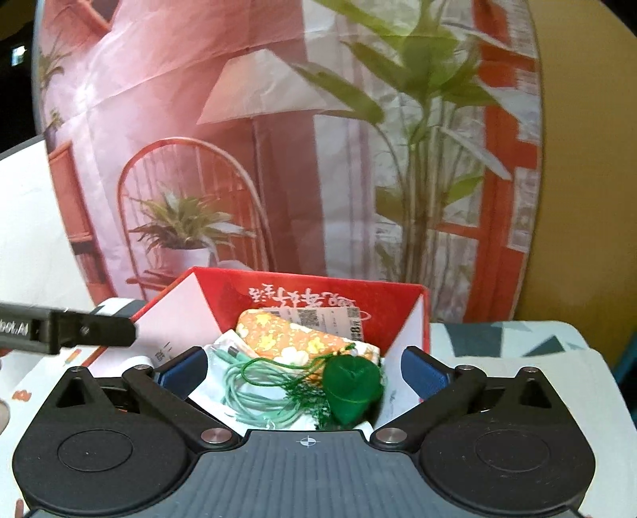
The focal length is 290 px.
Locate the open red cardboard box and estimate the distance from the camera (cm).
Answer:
(402, 307), 31.6 cm

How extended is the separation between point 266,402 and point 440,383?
18.6 cm

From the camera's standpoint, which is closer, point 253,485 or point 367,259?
point 253,485

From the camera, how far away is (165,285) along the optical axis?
2.334 feet

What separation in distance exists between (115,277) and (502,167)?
0.977 meters

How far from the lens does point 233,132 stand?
0.472 m

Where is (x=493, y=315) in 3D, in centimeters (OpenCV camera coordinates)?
(37.1, 7.0, 49.3)

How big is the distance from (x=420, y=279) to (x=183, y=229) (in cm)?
49.6

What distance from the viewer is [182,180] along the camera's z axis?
1.792 feet

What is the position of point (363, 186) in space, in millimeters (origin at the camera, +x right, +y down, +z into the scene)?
(98, -153, 465)

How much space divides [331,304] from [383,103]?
0.313 metres

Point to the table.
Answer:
[557, 359]

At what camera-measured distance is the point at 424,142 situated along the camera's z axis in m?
0.398

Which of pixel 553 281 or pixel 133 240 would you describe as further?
pixel 133 240

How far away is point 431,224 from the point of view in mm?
460

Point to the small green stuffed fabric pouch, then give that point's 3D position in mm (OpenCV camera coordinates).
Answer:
(352, 385), at (42, 90, 242)

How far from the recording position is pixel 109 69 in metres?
0.444

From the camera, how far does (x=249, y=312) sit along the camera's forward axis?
0.353 m

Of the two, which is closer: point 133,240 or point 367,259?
point 367,259

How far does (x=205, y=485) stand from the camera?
0.137 feet
